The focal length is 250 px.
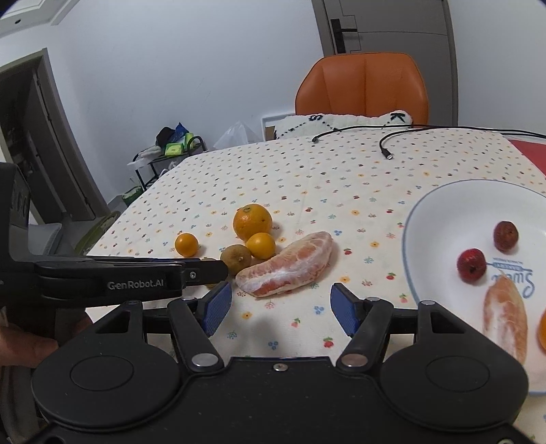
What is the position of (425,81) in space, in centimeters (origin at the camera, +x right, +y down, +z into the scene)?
(93.7, -92.8, 125.9)

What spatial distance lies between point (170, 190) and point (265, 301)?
12.62 inches

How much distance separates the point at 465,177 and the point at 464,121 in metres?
1.490

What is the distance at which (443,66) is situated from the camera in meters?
1.151

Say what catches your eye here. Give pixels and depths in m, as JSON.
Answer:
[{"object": "pomelo segment", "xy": [287, 270], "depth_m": 0.192}]

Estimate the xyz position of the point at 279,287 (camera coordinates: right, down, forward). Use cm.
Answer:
(-0.1, 4.7, 19.0)

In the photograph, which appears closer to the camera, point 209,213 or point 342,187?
point 342,187

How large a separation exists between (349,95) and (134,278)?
2.947 ft

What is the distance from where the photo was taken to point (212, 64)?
1.475m

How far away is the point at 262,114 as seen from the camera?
5.456ft

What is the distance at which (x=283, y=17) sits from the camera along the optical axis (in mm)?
1209

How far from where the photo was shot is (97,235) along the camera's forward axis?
2024mm

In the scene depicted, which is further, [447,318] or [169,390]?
[447,318]

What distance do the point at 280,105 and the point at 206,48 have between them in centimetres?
68.2

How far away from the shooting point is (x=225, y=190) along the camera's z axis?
36.9cm

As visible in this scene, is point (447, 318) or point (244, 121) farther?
point (244, 121)

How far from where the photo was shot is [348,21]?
1.142 metres

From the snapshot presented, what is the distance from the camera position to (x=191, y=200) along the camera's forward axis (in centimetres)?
36.9
